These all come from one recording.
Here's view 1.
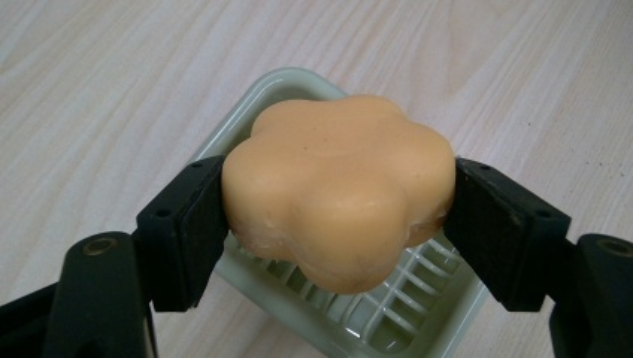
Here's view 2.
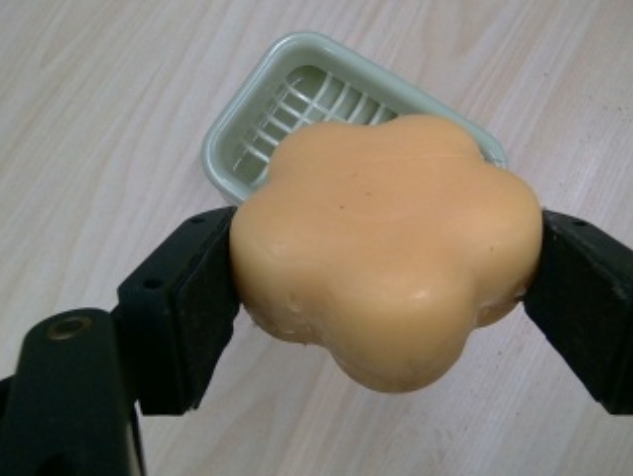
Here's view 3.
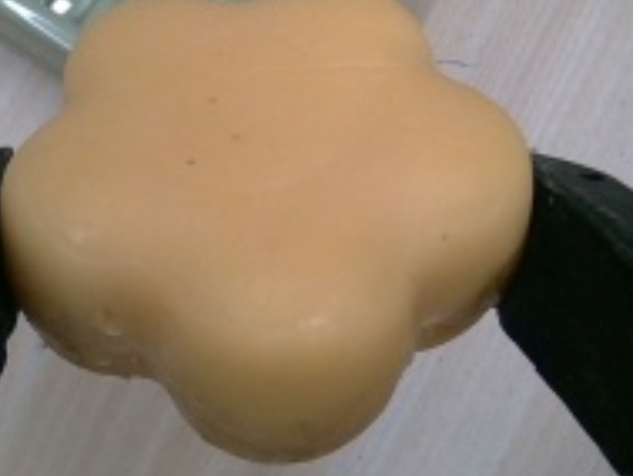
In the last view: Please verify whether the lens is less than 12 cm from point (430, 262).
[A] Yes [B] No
A

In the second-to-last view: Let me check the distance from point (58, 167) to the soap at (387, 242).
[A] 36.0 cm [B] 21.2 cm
B

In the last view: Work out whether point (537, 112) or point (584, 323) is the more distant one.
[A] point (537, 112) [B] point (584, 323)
A

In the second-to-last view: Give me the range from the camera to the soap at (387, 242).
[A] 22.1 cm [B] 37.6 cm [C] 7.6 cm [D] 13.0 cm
C

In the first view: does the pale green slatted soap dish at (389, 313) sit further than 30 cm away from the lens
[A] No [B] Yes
A

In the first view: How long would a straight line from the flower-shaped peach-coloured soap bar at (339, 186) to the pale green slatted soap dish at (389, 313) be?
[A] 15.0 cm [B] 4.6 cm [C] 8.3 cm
C

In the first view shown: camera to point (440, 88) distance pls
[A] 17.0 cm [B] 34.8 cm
A

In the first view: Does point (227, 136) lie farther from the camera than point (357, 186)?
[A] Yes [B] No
A

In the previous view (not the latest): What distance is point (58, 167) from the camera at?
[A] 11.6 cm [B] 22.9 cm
B

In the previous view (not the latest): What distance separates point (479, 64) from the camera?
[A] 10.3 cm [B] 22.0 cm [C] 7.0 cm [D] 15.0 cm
B

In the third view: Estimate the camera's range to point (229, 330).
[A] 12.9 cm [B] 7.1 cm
B

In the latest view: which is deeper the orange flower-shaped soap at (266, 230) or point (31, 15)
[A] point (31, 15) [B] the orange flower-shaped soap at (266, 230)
A

